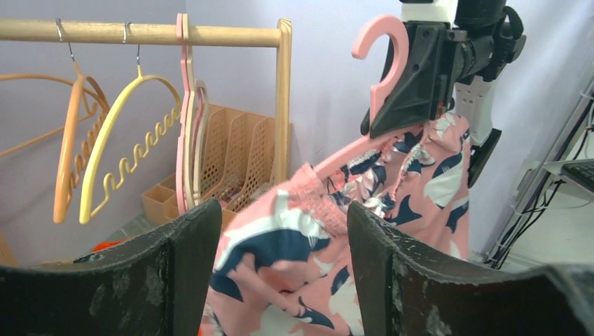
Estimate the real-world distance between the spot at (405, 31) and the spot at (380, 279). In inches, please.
approx 10.5 in
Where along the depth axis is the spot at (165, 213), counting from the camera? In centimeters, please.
85.8 cm from the camera.
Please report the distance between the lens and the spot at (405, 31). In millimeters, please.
It's about 286 mm away.
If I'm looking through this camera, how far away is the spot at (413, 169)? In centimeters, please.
That's 36.9 cm.
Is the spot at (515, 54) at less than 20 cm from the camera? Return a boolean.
False
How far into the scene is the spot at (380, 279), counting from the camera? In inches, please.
Depth: 3.6 in.
